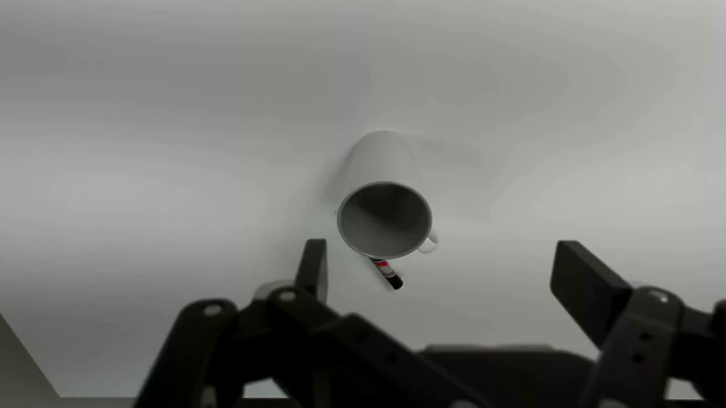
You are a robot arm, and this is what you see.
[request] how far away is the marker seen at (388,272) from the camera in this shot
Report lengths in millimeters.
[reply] 560 mm, roughly.
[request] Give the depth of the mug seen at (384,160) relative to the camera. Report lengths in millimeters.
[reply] 382 mm from the camera.
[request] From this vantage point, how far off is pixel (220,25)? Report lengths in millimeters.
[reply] 410 mm from the camera.
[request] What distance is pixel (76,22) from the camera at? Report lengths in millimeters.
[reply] That's 413 mm.
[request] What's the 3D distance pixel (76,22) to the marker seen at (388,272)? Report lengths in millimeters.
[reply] About 437 mm.
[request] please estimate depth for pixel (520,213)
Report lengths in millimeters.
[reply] Somewhere near 519 mm.
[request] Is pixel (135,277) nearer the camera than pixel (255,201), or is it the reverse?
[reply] Pixel (255,201), I think.
